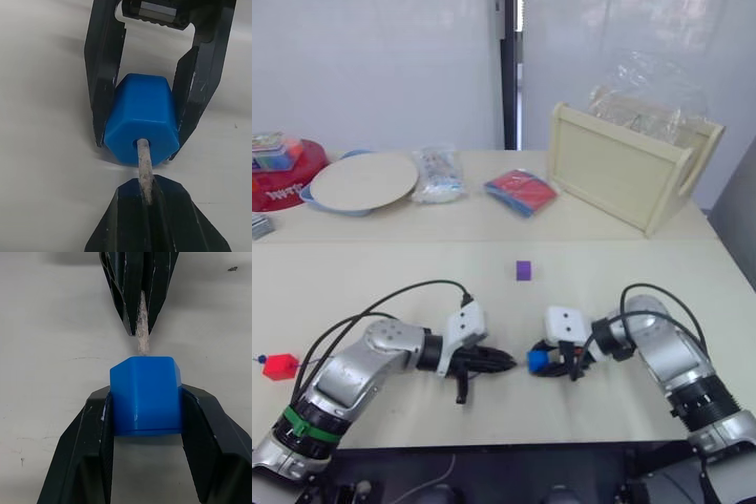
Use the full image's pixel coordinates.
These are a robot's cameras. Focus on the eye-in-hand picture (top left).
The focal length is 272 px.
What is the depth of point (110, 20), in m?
0.103
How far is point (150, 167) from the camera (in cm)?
9.1
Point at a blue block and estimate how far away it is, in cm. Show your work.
Pixel: (140, 120)
Edge pixels: (108, 118), (175, 120)
Span in the image = √((175 - 108)² + (120 - 118)²) = 67 px
Physical span ≈ 2.7 cm
Depth = focal length × physical span / span in the image = 272 × 2.7 / 67 = 11.0 cm
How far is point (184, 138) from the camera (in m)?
0.110
